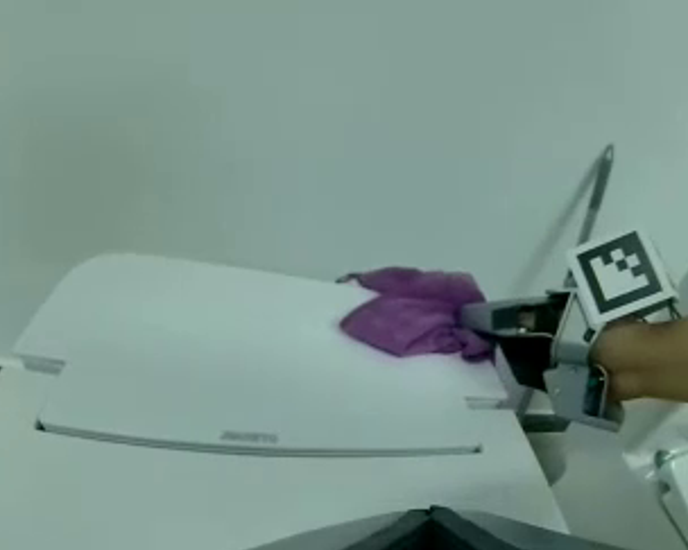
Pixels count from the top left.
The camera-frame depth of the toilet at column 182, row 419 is 0.205 meters.
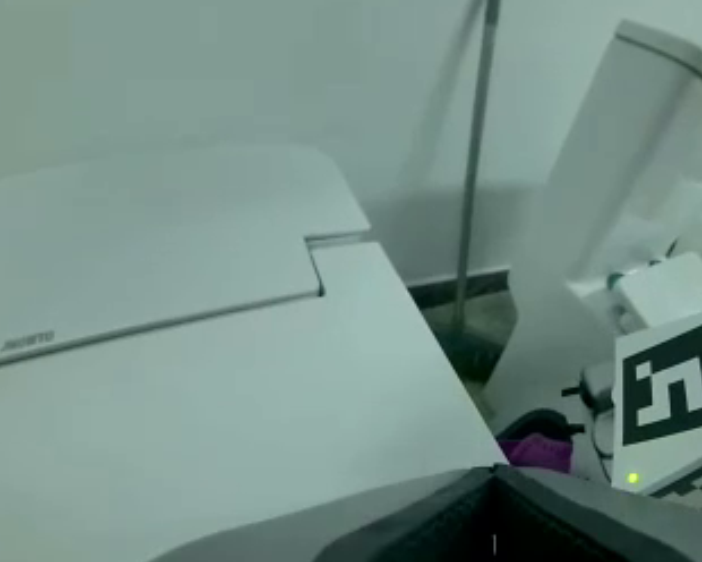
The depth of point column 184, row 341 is 0.183 meters.
